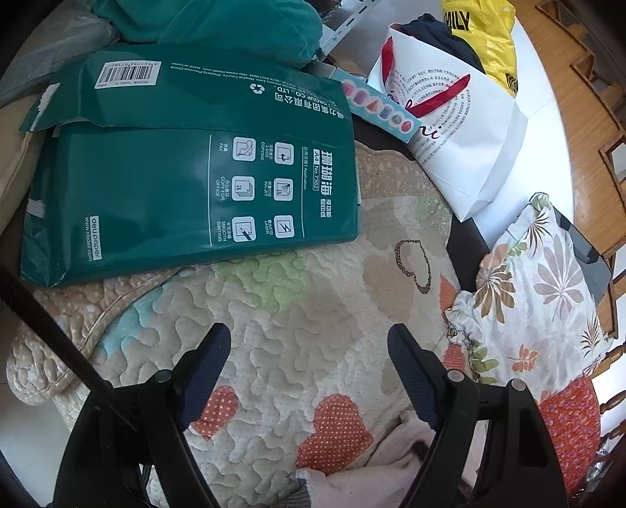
Depth reading at the spot at x=316, y=145? Answer: ~22.7 cm
Say the depth of the spot at x=384, y=76. Answer: ~36.4 cm
Is the spot at x=443, y=361 farther from the camera than the spot at x=293, y=333, or is it the other way around? Answer: the spot at x=443, y=361
Estimate the real-world distance between the spot at x=200, y=176 and the spot at x=293, y=333. Answer: ~15.7 cm
